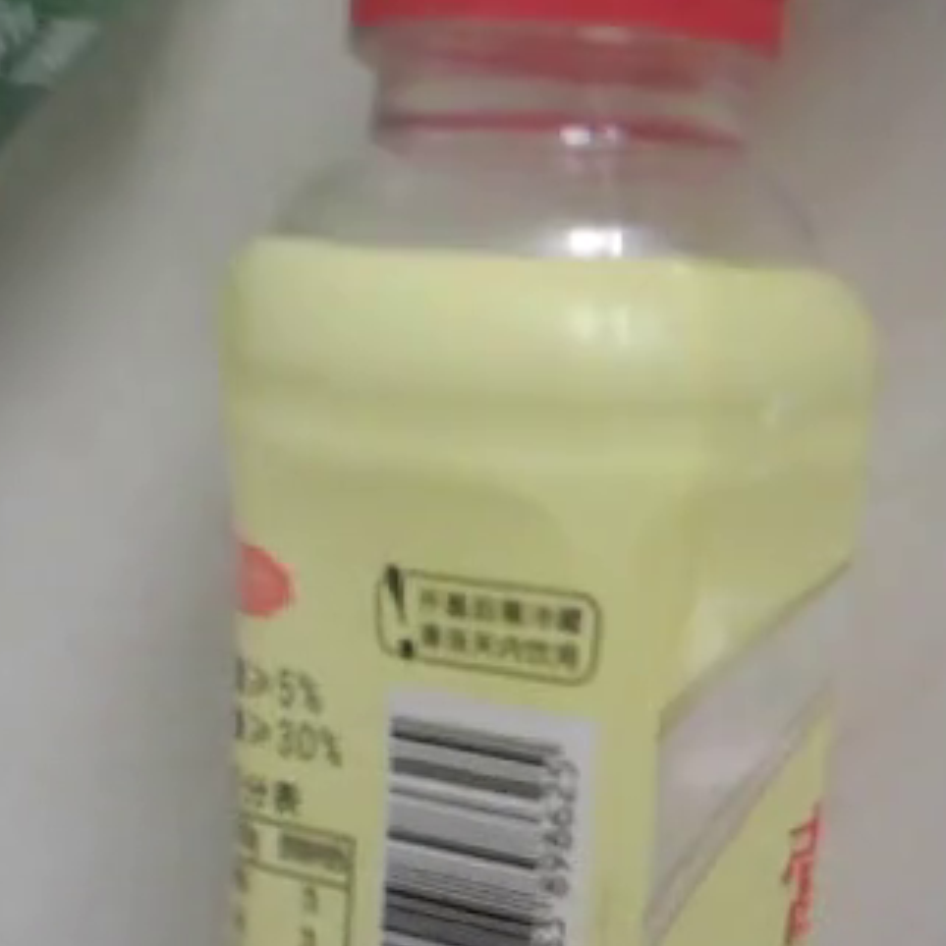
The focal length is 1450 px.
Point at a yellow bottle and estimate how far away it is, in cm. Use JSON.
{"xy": [549, 378], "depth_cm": 11.3}
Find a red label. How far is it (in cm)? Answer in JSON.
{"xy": [266, 590], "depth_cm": 12.7}
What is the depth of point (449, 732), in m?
0.122
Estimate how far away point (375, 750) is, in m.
0.125
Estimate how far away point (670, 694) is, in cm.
12.1
